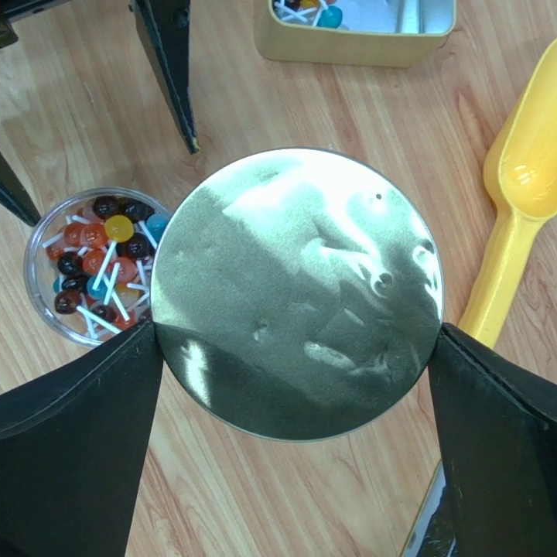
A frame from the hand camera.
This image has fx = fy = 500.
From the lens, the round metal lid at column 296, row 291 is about one hundred thirty-three millimetres away.
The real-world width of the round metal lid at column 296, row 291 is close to seventy-eight millimetres.
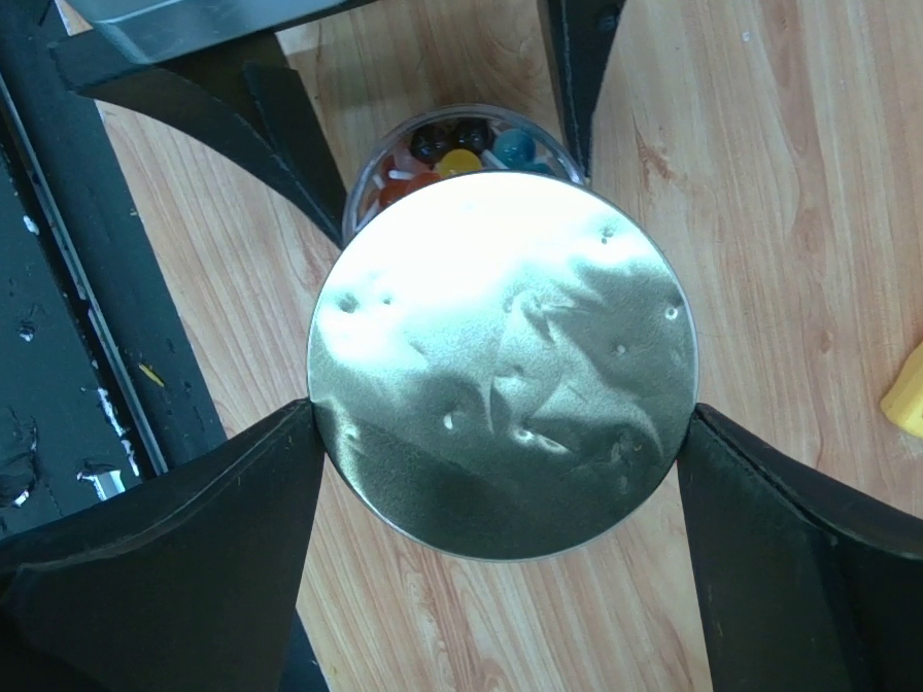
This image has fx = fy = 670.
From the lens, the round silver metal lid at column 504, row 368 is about one hundred thirty-three millimetres away.
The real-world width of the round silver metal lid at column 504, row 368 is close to seventy-eight millimetres.
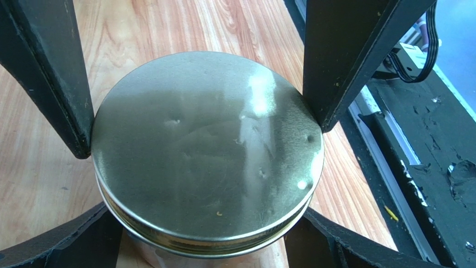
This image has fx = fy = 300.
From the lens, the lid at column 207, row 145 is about one hundred millimetres away.
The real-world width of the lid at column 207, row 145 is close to eighty-one millimetres.
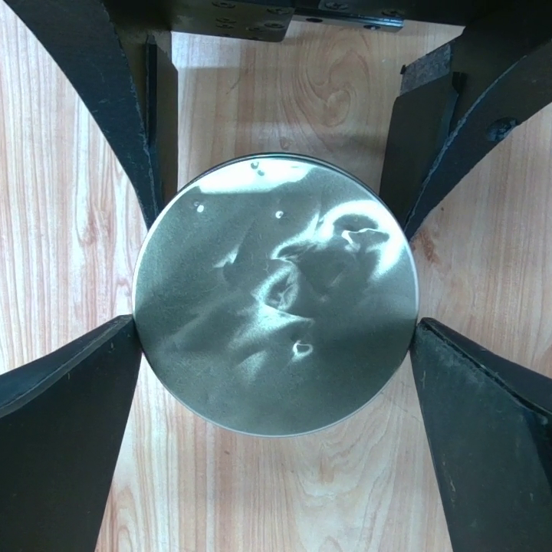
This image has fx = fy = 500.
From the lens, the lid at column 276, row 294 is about one hundred thirty-nine millimetres away.
